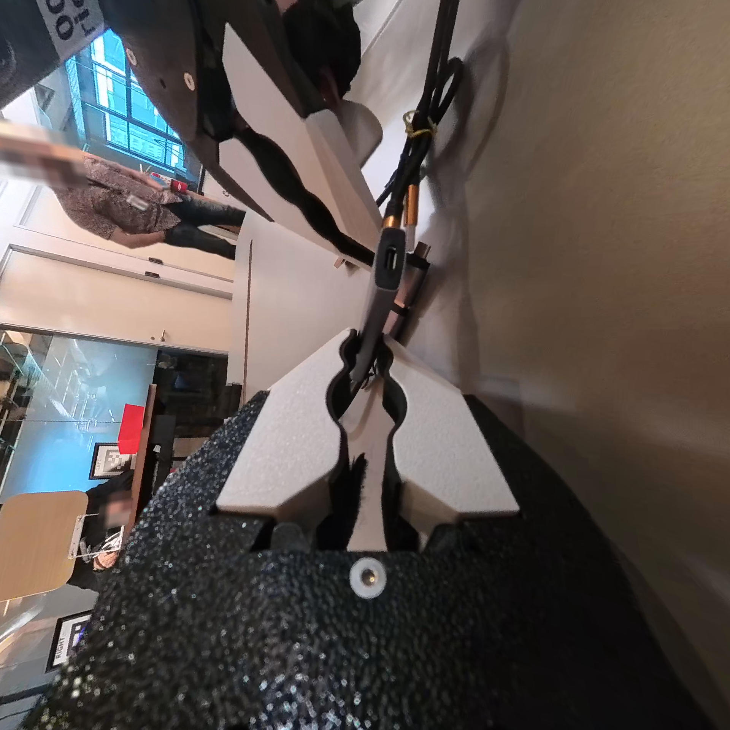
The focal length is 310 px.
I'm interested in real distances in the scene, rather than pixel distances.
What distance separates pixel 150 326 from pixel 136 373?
63.0 centimetres

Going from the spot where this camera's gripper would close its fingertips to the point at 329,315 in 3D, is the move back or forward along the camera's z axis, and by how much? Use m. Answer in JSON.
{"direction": "forward", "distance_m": 0.113}

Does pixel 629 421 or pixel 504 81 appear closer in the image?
pixel 629 421

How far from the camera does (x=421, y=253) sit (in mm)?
158

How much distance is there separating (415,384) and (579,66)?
0.132 meters

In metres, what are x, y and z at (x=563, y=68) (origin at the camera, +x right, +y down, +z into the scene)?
(0.076, -0.113, 0.117)

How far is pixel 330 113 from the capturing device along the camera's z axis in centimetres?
12.4

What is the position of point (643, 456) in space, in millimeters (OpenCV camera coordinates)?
(76, 25, 83)

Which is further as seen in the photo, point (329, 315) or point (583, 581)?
point (329, 315)

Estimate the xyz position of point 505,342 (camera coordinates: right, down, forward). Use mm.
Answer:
(56, -9, 122)

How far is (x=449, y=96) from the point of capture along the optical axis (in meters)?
0.164

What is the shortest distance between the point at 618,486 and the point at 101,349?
4.498m

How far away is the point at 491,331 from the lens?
0.421ft

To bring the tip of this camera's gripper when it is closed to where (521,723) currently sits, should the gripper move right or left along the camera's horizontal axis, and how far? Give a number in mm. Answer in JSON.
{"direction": "right", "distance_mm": 19}

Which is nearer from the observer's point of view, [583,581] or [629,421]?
[583,581]

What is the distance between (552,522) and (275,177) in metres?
0.175

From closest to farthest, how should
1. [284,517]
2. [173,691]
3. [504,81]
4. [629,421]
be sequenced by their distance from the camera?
[173,691] < [284,517] < [629,421] < [504,81]

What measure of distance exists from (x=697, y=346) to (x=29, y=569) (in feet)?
5.914

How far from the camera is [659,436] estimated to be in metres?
0.081

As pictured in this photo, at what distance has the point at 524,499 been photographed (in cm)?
6.6

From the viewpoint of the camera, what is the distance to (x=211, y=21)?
114 millimetres

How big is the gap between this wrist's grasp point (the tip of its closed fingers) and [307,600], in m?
0.117

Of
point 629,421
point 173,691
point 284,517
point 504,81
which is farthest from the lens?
point 504,81

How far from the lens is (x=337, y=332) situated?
0.248 metres

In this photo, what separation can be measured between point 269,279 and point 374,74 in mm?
280

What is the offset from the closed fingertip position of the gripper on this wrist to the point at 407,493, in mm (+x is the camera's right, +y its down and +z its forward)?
(10, 45, -82)

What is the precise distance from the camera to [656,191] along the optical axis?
0.088 m
